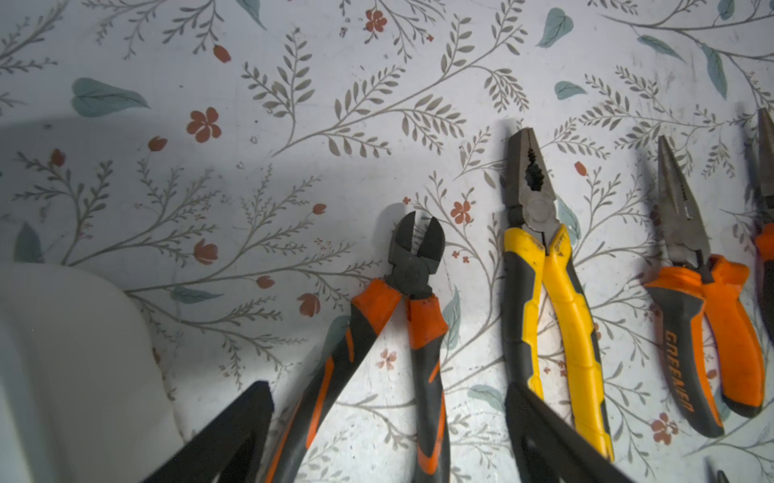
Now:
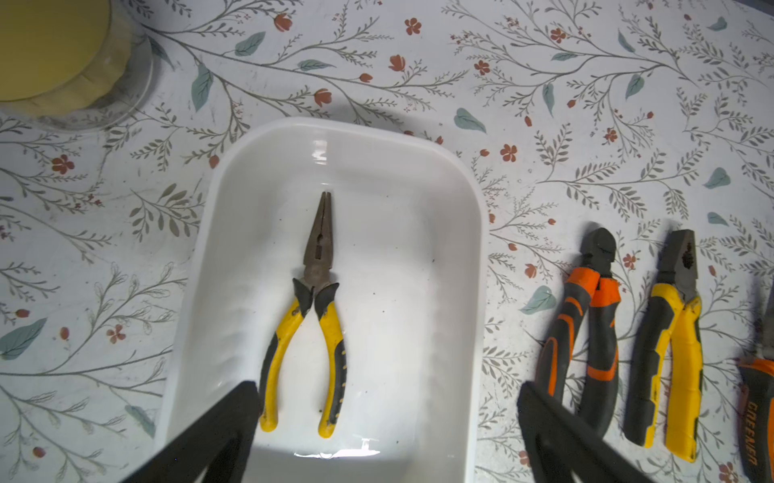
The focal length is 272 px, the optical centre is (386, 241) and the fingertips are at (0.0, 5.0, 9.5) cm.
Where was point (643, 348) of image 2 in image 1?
[510, 339]
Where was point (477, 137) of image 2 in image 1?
[134, 121]
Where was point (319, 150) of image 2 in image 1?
out of view
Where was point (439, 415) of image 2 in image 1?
out of view
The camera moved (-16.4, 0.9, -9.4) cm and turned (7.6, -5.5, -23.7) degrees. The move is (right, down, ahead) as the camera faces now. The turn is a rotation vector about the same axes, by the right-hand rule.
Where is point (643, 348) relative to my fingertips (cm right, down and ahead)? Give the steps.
In image 1: (510, 339)
Lens distortion: small
Corrected for the turn = (510, 339) rotated by (-7.6, 5.5, 23.7) degrees = (488, 440)
Disparity in x = 488 − 643 = -155 px
Pixels from centre = 488 − 386 = 102 px
Depth = (focal length × move right − pixels from centre × move ahead) / disparity = (272 × (-16.4) − 102 × (-9.4)) / (-155) = (-4460.8 − (-958.8)) / (-155) = -3502 / (-155) = 22.6 cm
Right of the camera ≈ 21.5 cm
Down from the camera ≈ 8.4 cm
From the fingertips = (right, down, depth) − fingertips = (21.5, 8.4, 22.6) − (0.0, 5.0, 9.5) = (21.5, 3.4, 13.1) cm
If I closed now, would that point be between the fingertips? no
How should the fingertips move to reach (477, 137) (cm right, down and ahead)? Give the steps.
In image 1: (134, 121)
Lens distortion: small
Corrected for the turn = (134, 121) rotated by (-7.6, 5.5, 23.7) degrees = (244, 94)
Disparity in x = 244 − 477 = -233 px
Pixels from centre = 244 − 386 = -142 px
Depth = (focal length × move right − pixels from centre × move ahead) / disparity = (272 × (-16.4) − (-142) × (-9.4)) / (-233) = (-4460.8 − 1334.8) / (-233) = -5795.6 / (-233) = 24.9 cm
Right of the camera ≈ 8.3 cm
Down from the camera ≈ -8.8 cm
From the fingertips = (right, down, depth) − fingertips = (8.3, -8.8, 24.9) − (0.0, 5.0, 9.5) = (8.3, -13.8, 15.4) cm
If I closed now, would that point be between the fingertips? no
